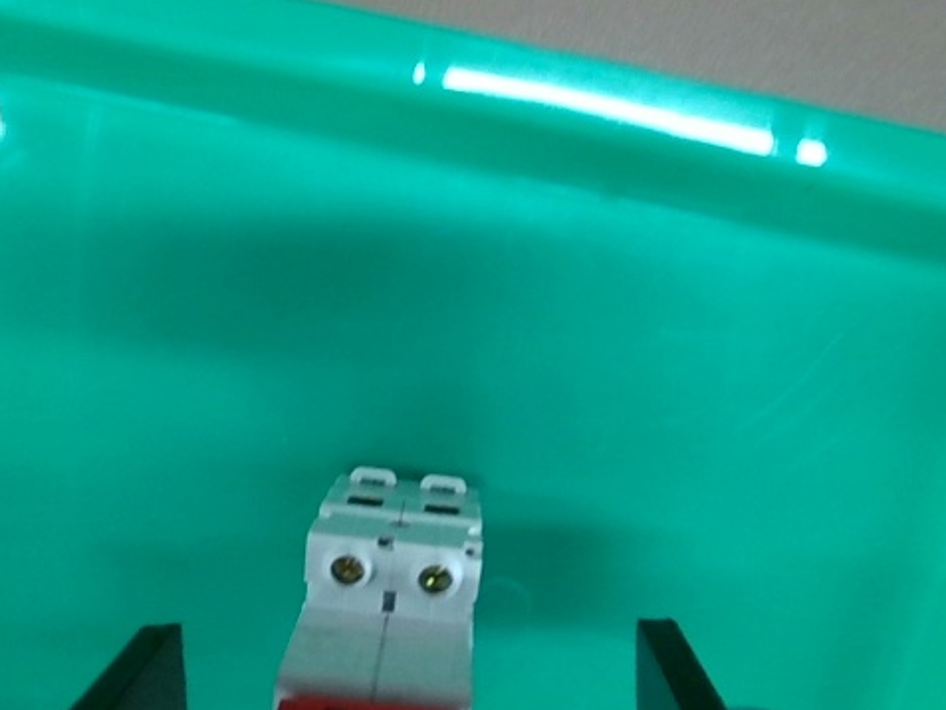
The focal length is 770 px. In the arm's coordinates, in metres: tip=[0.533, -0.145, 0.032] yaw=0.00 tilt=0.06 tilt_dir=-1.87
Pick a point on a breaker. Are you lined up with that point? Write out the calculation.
Breaker: at (385, 673)
Going straight down, the gripper lands at: (410, 635)
Error right in the image: about -0.002 m
Error up in the image: about 0.007 m (measured parallel to the ground, though from here the point appears below the landing spot)
Image right, in the arm's axes = (cos(yaw), sin(yaw)) = (cos(0.00), sin(0.00)) = (1.000, 0.000)
Image up, in the arm's axes = (-sin(yaw), cos(yaw)) = (0.000, 1.000)
Move = error right * image right + error up * image up = -0.002 * (1.000, 0.000) + 0.007 * (0.000, 1.000) = (-0.002, 0.007) m
New position = tip + move = (0.533, -0.145) + (-0.002, 0.007) = (0.531, -0.138) m
Length of the move = sqrt((-0.002)^2 + 0.007^2) = 0.007 m
Lined up (within 0.02 m)? 0.007 < 0.02, so yes
